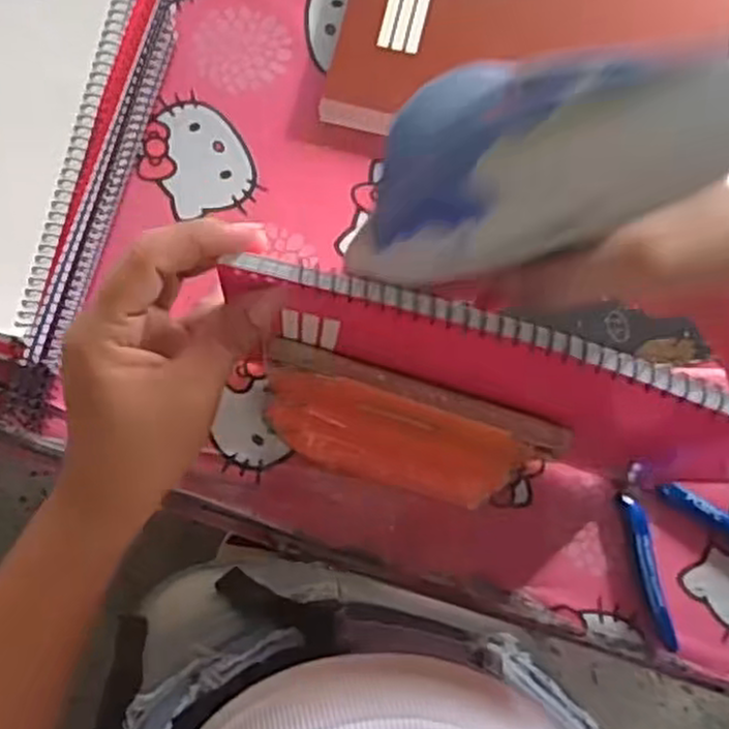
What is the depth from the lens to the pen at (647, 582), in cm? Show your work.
Opposite edges: (626, 491), (666, 652)
True size across the line of sight ≈ 10.0 cm
Size in the image = √((666 − 626)² + (652 − 491)²) = 166 px
Focal length ≈ 770 px
Distance = focal length × true size / size in the image = 770 × 10.0 / 166 = 46.4 cm
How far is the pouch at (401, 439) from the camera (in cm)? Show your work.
Opposite edges: (268, 388), (535, 463)
True size across the line of sight ≈ 17.2 cm
Size in the image = √((535 − 268)² + (463 − 388)²) = 277 px
Distance = focal length × true size / size in the image = 770 × 17.2 / 277 = 47.8 cm
